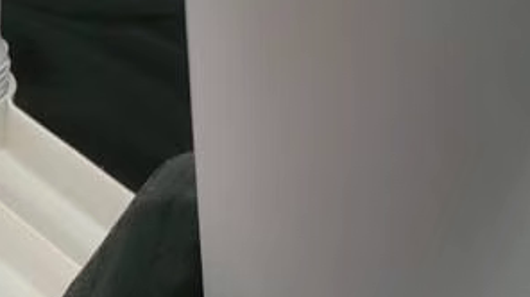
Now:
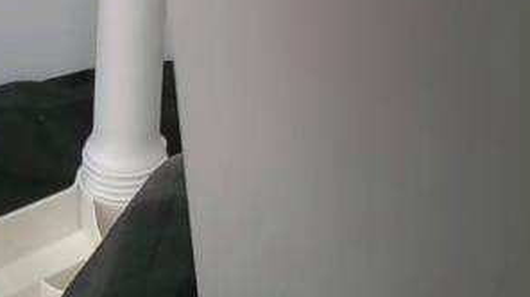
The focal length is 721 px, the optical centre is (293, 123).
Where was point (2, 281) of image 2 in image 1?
out of view
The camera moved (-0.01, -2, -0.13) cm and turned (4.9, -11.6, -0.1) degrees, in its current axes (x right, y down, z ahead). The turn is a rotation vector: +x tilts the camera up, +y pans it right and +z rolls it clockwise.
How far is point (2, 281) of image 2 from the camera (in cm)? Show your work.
In image 1: out of view, so can't triangulate
Depth by eye ≈ 37.3 cm
